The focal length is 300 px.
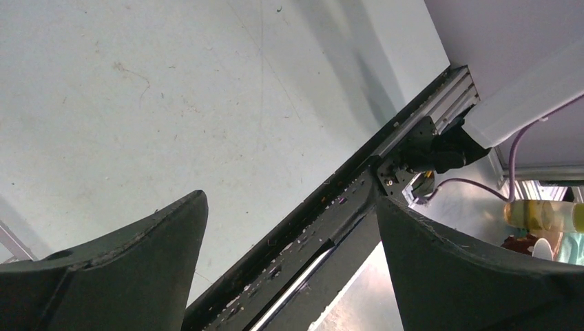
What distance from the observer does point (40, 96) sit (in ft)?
0.941

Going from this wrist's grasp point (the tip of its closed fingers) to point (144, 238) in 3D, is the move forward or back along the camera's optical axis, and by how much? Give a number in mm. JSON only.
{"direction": "back", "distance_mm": 60}

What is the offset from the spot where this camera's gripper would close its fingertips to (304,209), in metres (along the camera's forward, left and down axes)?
(0.296, -0.018, 0.046)

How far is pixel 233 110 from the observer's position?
38.9 cm

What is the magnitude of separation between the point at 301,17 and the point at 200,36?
0.555 feet

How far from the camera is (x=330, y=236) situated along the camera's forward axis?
458 millimetres

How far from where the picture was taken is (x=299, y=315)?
419mm

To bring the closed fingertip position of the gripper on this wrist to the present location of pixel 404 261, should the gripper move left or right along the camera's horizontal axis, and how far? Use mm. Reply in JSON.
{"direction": "right", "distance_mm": 43}

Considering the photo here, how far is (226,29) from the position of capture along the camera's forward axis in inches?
15.38

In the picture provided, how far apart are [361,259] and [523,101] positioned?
31.4 centimetres

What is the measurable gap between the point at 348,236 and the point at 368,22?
0.381 m

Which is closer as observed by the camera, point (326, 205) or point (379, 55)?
point (326, 205)

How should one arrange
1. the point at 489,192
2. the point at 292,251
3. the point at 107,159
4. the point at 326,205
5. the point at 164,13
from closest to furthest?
the point at 107,159 < the point at 164,13 < the point at 292,251 < the point at 326,205 < the point at 489,192

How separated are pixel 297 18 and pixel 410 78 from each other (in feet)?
0.875

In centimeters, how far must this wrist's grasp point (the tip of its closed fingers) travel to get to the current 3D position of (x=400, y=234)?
5.6

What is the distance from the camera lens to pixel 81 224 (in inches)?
11.72

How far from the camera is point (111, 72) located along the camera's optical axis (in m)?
0.319

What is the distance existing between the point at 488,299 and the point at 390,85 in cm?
54.3

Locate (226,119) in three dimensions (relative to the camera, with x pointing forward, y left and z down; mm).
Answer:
(384, 87, -61)

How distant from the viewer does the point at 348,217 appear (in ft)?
1.573

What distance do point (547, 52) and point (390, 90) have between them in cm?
33.4

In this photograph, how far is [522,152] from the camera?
726mm

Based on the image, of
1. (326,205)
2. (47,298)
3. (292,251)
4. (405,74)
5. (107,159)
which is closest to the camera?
(47,298)

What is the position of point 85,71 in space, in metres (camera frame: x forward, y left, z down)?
(0.307, 0.218, -0.100)

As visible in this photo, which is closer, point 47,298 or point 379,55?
point 47,298

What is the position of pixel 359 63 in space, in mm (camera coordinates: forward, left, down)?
(516, -115, -179)
